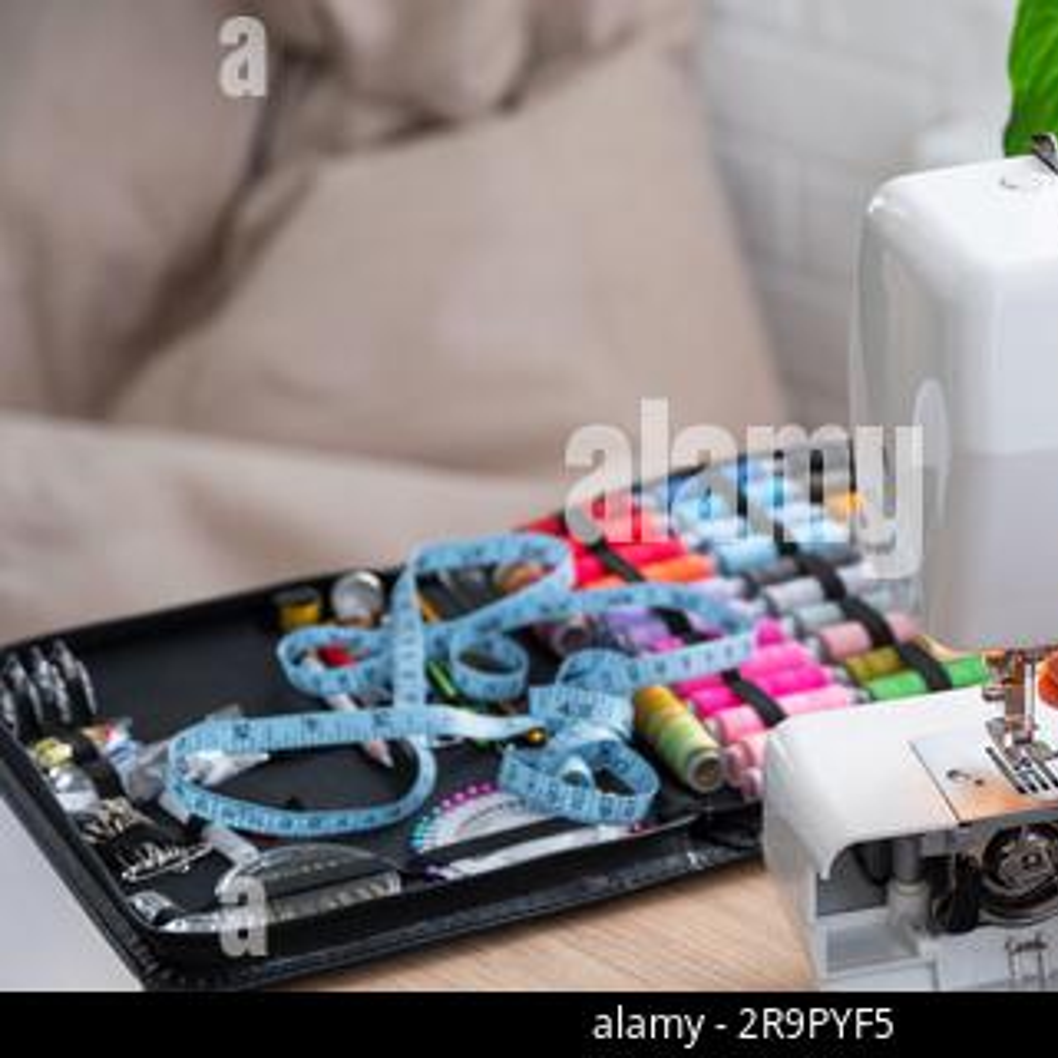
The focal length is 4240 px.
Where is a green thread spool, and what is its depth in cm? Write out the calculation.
Position in the image: (917, 682)
Edge pixels: (867, 689), (986, 669)
Size in the image = √((986 - 867)² + (689 - 669)²) = 121 px
Real size ≈ 5.3 cm
Distance = focal length · real size / size in the image = 4240 · 5.3 / 121 = 185.7 cm
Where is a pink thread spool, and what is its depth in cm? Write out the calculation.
Position in the image: (765, 686)
Edge pixels: (692, 705), (828, 676)
Size in the image = √((828 - 692)² + (705 - 676)²) = 139 px
Real size ≈ 6.0 cm
Distance = focal length · real size / size in the image = 4240 · 6.0 / 139 = 183.0 cm
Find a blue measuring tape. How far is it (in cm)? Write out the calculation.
Position in the image: (454, 643)
Edge pixels: (170, 762), (752, 636)
Size in the image = √((752 - 170)² + (762 - 636)²) = 595 px
Real size ≈ 25.8 cm
Distance = focal length · real size / size in the image = 4240 · 25.8 / 595 = 183.9 cm
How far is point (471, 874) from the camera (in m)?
1.736
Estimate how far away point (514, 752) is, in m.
1.808
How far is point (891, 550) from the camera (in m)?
1.576
